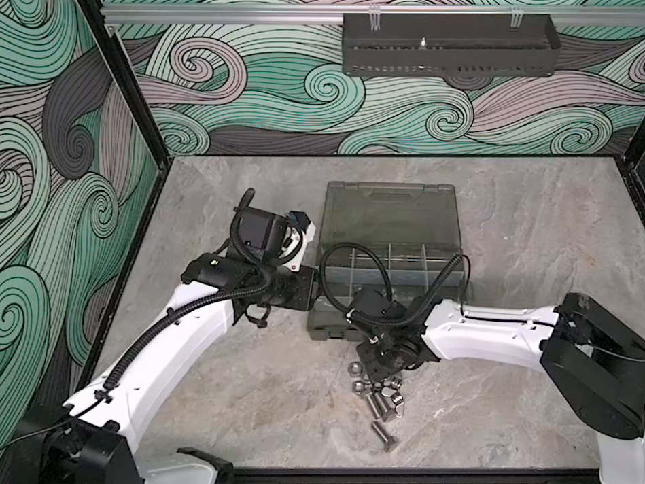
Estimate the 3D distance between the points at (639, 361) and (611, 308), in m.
0.502
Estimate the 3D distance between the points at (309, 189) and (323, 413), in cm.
51.3
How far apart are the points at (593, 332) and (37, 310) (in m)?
0.859
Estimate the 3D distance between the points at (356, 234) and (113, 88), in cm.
61.0
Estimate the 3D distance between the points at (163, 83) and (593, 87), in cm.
97.8
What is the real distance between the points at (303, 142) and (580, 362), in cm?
89.4
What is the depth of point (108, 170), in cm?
103.6
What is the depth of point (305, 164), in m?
1.227
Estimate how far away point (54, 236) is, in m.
0.870
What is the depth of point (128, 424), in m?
0.424
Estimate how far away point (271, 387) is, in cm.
87.7
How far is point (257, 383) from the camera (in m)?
0.879
